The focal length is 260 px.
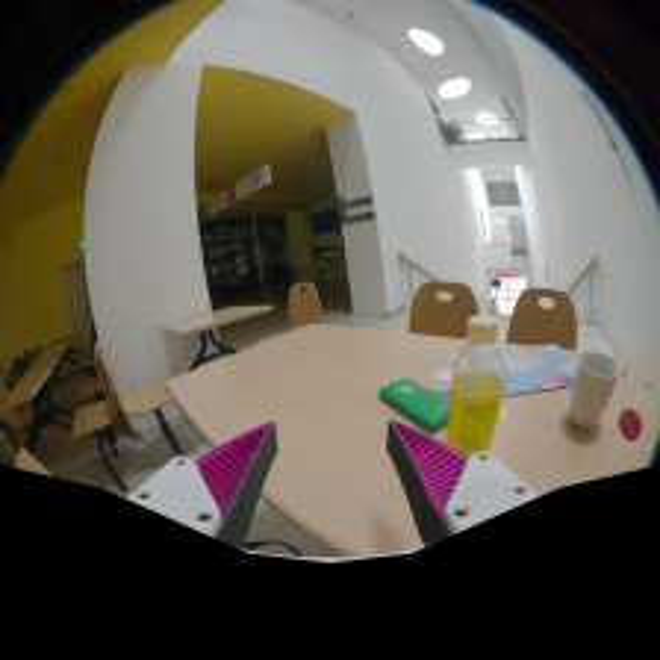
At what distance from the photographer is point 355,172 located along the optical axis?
10.644 ft

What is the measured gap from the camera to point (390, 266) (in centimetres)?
359.0

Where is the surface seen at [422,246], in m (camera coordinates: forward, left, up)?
(4.211, -1.636, 1.471)

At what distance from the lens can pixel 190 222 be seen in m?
1.49

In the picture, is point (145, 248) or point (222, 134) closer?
point (145, 248)

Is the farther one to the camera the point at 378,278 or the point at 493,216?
the point at 493,216

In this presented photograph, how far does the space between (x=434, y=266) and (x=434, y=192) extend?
5.422ft

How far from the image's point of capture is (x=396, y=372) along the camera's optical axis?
1.699ft

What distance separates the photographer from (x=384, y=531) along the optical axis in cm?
18.5

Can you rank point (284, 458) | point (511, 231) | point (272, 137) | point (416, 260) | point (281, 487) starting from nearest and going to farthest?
point (281, 487), point (284, 458), point (272, 137), point (416, 260), point (511, 231)

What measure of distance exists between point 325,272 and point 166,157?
7516 millimetres

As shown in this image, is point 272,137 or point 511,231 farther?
point 511,231

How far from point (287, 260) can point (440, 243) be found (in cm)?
578.4

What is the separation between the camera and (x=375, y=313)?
3.83 meters

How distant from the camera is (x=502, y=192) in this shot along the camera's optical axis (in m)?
5.91

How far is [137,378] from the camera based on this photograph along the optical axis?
134.2 cm

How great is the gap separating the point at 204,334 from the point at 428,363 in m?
1.57

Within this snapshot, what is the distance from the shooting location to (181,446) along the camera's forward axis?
1417 mm

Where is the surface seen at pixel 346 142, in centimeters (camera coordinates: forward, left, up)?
(311.9, -23.6, 278.7)

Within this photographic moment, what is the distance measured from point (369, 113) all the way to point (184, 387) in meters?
4.47

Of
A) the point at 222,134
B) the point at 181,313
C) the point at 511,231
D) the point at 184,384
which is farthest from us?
the point at 511,231

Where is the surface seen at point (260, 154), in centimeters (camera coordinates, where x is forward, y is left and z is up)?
(370.6, 124.4, 311.2)

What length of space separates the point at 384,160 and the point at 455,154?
191.02 inches
